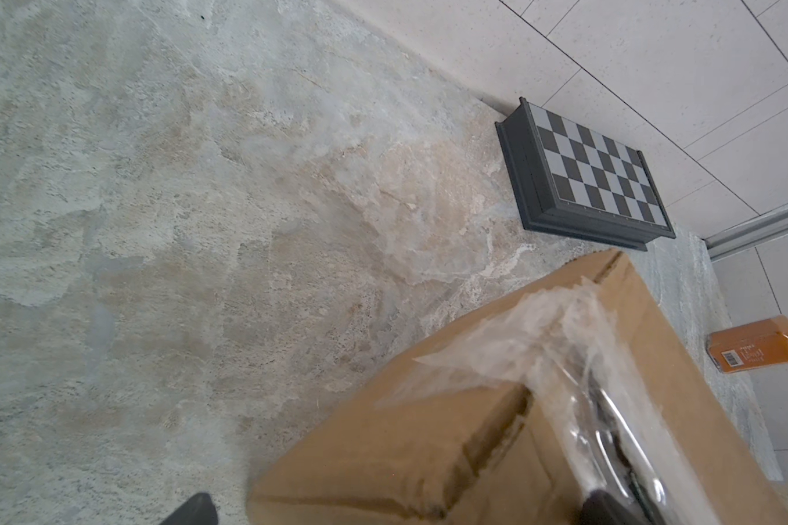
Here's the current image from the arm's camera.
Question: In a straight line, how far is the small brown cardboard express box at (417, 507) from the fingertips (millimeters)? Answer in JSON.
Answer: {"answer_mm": 20}

